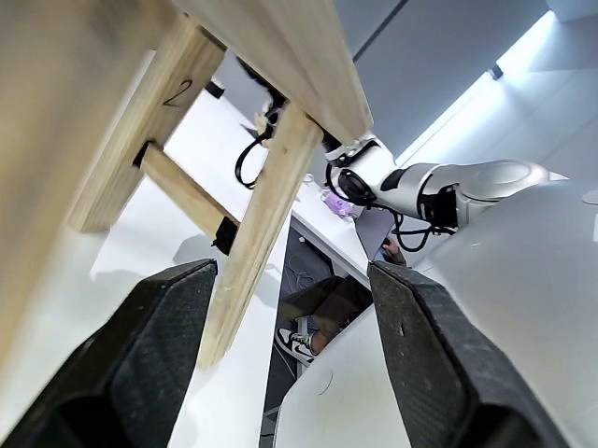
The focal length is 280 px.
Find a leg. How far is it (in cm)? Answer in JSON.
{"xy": [188, 58], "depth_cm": 21.4}
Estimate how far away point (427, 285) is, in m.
0.07
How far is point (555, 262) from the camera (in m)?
0.17
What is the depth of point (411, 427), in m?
0.07
